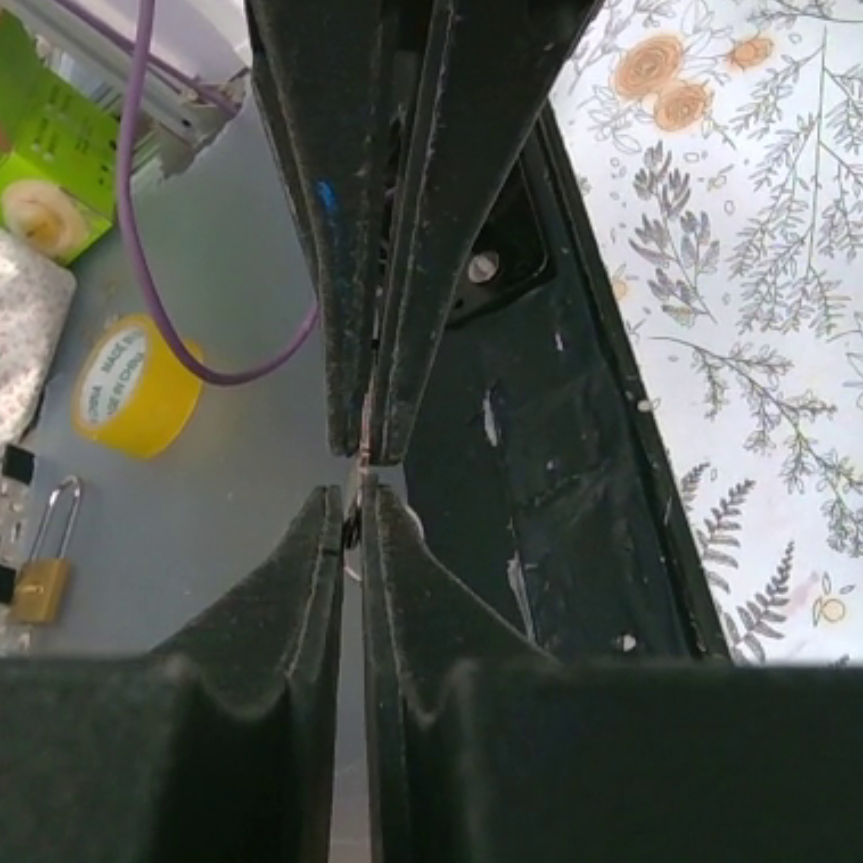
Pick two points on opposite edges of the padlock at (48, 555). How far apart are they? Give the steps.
True size ≈ 11.6 cm
Endpoints: (30, 622), (70, 477)
Size in the image = √((70 − 30)² + (622 − 477)²) = 150 px
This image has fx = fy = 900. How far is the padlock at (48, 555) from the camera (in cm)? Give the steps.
Depth = focal length × true size / size in the image = 900 × 11.6 / 150 = 69.6 cm
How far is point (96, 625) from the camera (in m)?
0.598
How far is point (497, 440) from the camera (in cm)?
43.3
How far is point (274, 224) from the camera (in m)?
0.658
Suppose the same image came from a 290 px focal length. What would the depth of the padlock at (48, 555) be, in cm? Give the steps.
Depth = focal length × true size / size in the image = 290 × 11.6 / 150 = 22.4 cm
